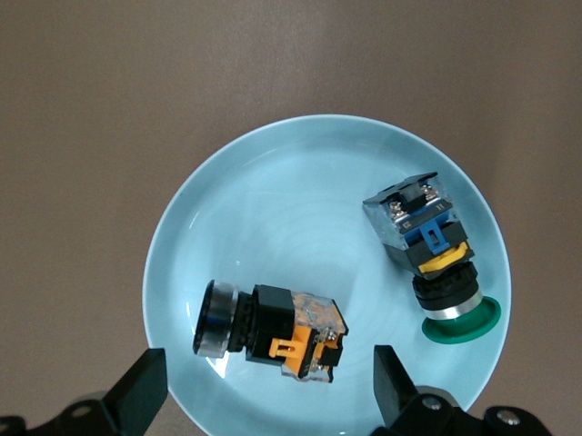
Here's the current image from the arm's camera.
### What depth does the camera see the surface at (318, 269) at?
About 19.2 centimeters.

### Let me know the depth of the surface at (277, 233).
About 19.0 centimeters.

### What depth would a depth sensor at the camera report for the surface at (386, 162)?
About 18.4 centimeters.

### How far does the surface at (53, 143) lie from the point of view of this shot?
About 18.8 centimeters.

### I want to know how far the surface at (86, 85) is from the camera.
About 18.6 centimeters.

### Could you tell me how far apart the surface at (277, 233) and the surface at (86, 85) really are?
About 12.9 centimeters.

